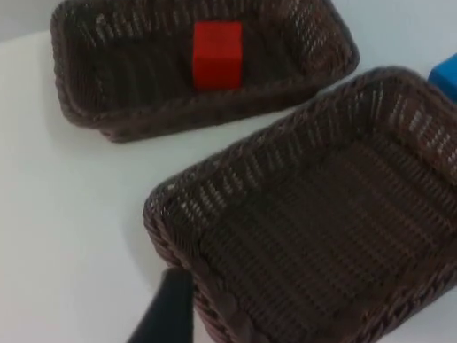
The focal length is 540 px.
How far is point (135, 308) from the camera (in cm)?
46.3
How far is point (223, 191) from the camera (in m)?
0.49
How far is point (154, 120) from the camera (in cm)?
52.0
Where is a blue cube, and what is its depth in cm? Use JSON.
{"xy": [444, 74], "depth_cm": 52.9}
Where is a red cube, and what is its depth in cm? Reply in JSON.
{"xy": [218, 40], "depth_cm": 55.0}
